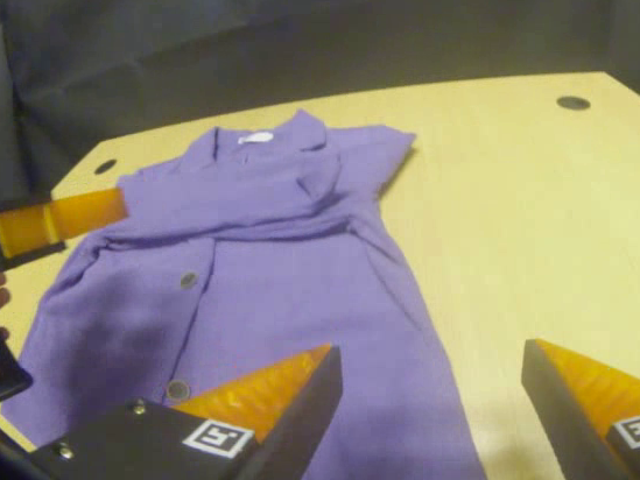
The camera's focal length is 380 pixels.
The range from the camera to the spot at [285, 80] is 62.0 centimeters.
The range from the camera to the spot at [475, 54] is 50.7 centimeters.
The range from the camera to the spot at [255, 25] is 54.5 centimeters.
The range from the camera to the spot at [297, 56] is 57.8 centimeters.
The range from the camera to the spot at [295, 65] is 59.3 centimeters.
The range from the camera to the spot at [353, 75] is 58.5 centimeters.
